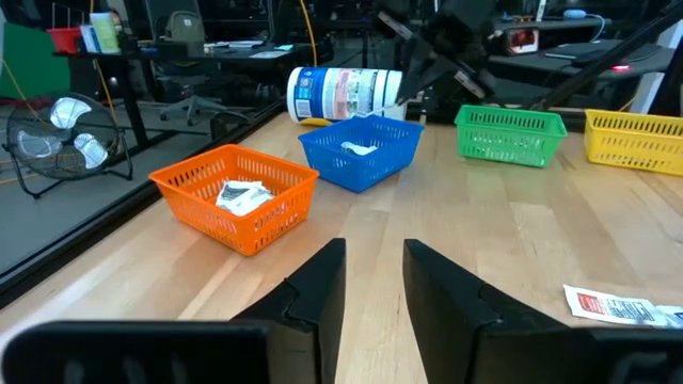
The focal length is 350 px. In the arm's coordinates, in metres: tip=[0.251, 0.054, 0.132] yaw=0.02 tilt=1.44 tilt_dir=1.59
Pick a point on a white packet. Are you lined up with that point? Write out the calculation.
White packet: at (596, 305)
Where the gripper would land if lowered vertically: below the picture
Offset right in the picture ≈ 0.194 m
Offset up in the picture ≈ 0.117 m
Picture right, in the arm's axes = (cos(yaw), sin(yaw)) = (cos(0.02), sin(0.02)) = (1.000, 0.020)
Picture up, in the arm's axes = (-sin(yaw), cos(yaw)) = (-0.020, 1.000)
Move = offset right · picture right + offset up · picture up = 0.194 · (1.000, 0.020) + 0.117 · (-0.020, 1.000) = (0.192, 0.121) m
Target = tip + move = (0.251, 0.054) + (0.192, 0.121) = (0.443, 0.175) m
Length of the move = √(0.192² + 0.121²) = 0.227 m
Lined up (within 0.02 m)? 0.227 ≥ 0.02, so no
